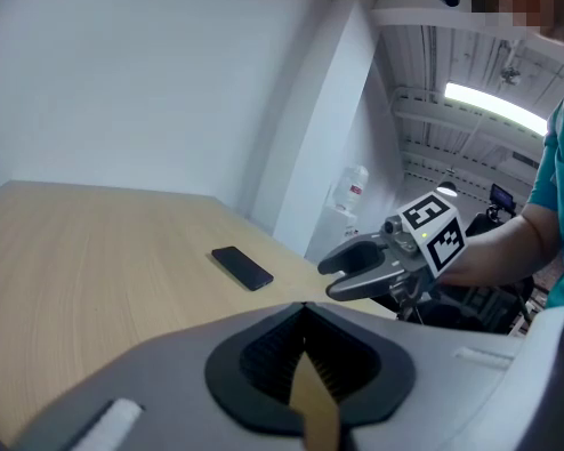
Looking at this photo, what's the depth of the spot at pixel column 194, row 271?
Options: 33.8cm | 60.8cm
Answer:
33.8cm
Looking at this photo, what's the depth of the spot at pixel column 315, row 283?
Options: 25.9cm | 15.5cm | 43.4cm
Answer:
43.4cm
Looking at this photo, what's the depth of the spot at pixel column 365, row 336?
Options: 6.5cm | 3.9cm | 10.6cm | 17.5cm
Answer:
6.5cm
